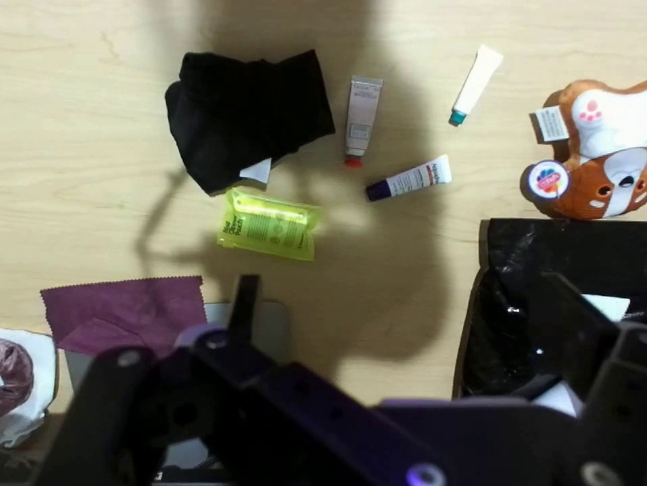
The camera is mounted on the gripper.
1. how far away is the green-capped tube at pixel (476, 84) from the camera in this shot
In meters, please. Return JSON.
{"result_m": 0.454}
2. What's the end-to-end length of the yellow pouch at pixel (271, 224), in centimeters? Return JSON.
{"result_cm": 8.8}
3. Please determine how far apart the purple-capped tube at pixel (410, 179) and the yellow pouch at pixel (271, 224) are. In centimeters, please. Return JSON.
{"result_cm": 14.0}
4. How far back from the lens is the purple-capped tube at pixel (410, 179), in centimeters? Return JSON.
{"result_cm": 47.4}
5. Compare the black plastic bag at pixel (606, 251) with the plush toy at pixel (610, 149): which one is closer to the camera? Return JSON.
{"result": "plush toy"}
